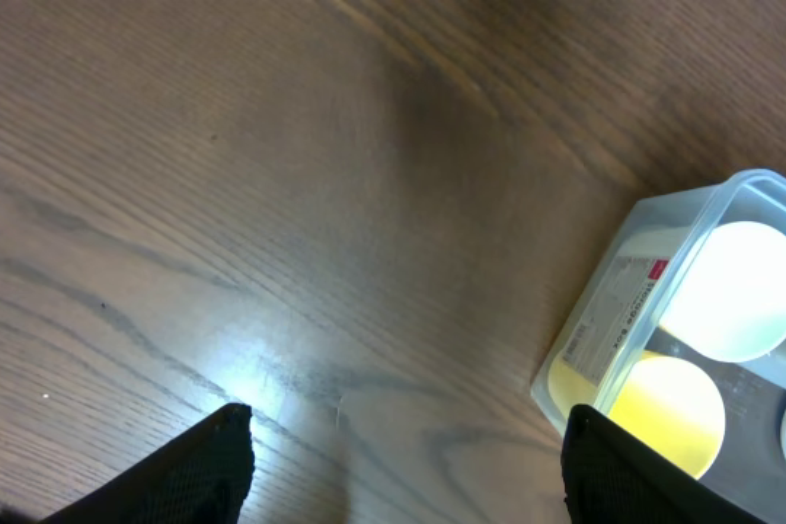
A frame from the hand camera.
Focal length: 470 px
(1) How far forward along the approach axis does the container near (616, 315) sit relative to the gripper's fingertips?
A: 15.6 cm B: 32.4 cm
Solution: A
(2) If the gripper were to line up with the container near (616, 315), would it shift left or right?
A: right B: left
Solution: A
